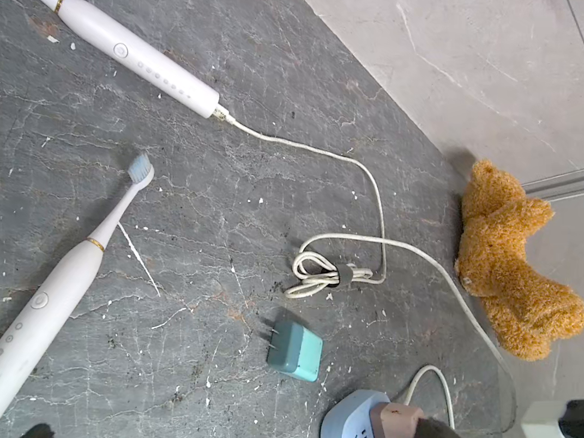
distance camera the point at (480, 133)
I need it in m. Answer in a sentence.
Seen from the camera, the point at (480, 133) lies at a depth of 0.740 metres.
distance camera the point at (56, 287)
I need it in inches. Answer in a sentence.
The camera is separated from the point at (56, 287) by 8.0 inches.
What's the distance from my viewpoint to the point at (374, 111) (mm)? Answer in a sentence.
The estimated depth of the point at (374, 111) from the camera is 591 millimetres.
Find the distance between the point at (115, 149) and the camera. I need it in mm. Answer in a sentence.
The point at (115, 149) has a depth from the camera of 271 millimetres.
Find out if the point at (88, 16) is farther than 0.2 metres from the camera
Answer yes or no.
Yes.
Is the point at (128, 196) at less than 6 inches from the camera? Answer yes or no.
No.
